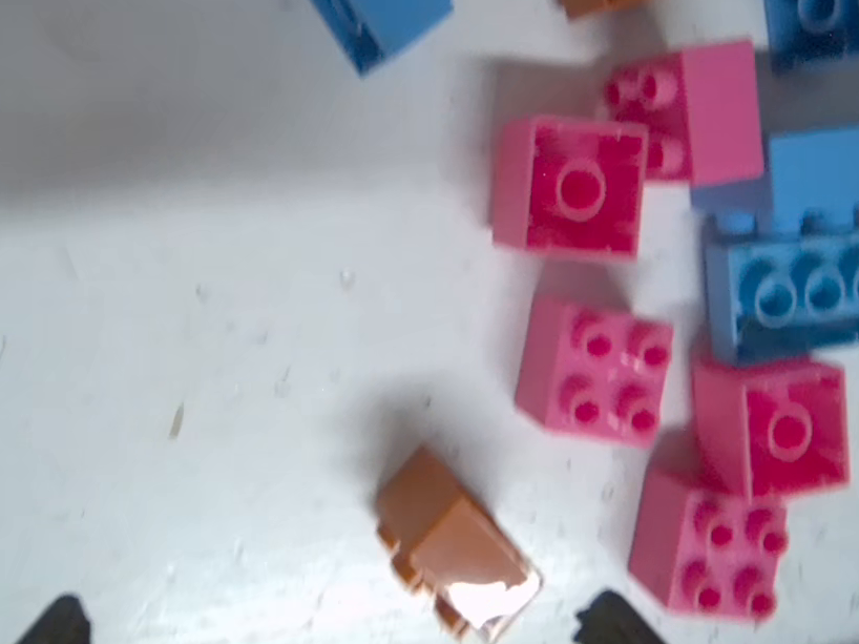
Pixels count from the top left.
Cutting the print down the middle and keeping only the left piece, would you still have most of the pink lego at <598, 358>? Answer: no
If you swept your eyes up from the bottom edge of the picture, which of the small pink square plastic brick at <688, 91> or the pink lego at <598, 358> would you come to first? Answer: the pink lego
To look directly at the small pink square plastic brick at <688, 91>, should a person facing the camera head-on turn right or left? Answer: left
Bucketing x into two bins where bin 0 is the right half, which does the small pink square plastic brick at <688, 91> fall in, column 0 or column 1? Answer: column 0
